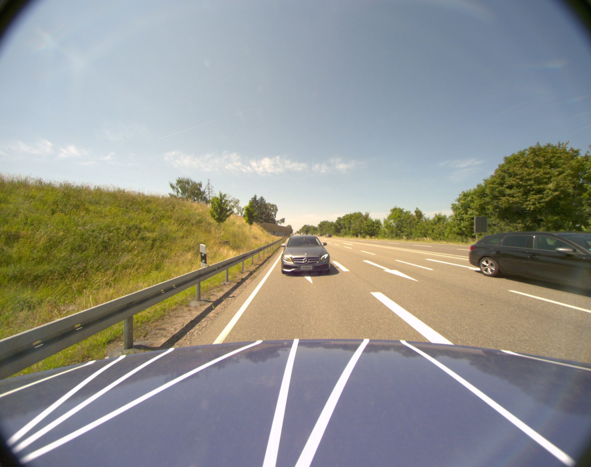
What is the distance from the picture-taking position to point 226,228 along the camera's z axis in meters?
24.7

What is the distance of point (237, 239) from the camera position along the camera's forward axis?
79.4 ft

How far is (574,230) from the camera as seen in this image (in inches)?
720

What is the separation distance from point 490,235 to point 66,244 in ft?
116

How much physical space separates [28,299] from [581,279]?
16.3 metres

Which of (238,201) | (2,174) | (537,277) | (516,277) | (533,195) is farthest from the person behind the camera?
(238,201)

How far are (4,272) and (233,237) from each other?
1663cm

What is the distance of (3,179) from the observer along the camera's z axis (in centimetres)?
1260

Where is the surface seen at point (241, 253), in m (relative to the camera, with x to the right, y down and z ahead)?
(-4.66, 1.49, 17.52)

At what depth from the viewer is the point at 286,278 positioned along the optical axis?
7.79 metres

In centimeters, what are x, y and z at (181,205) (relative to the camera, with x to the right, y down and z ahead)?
(-1204, -320, 2167)

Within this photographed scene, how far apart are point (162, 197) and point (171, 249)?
7.72 metres

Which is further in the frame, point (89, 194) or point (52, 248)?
point (89, 194)

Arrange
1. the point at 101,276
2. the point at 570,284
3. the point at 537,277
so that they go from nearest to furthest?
the point at 570,284 < the point at 537,277 < the point at 101,276

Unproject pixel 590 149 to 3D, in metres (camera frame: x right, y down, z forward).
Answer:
(24.01, -7.05, 16.97)

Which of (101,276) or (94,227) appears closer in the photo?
(101,276)

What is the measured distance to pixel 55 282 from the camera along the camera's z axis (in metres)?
9.00

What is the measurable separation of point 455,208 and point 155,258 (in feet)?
112

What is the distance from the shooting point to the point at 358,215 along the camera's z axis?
71.0 meters

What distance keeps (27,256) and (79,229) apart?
110 inches

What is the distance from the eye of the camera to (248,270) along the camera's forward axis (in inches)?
392

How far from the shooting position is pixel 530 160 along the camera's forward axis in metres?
17.8

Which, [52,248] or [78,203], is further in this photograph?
[78,203]
